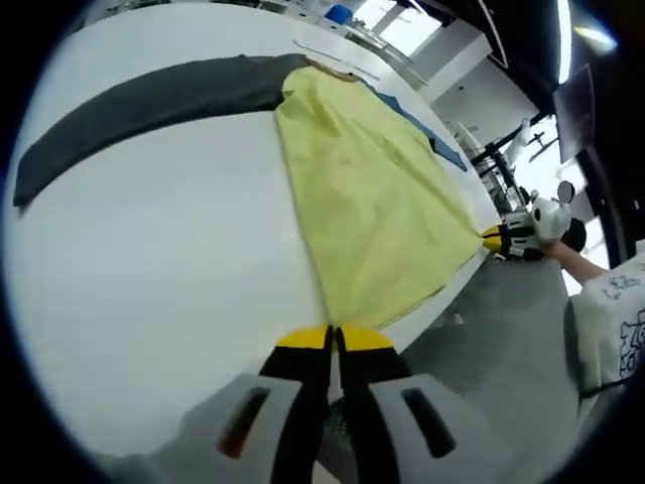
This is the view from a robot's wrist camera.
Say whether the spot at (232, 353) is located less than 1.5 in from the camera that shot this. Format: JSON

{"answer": false}

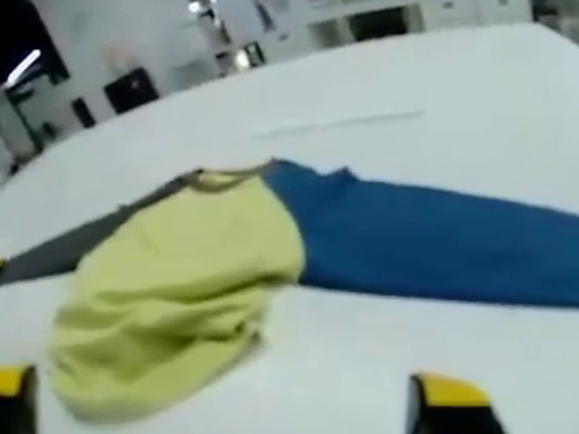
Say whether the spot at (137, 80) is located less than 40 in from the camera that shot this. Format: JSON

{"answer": false}

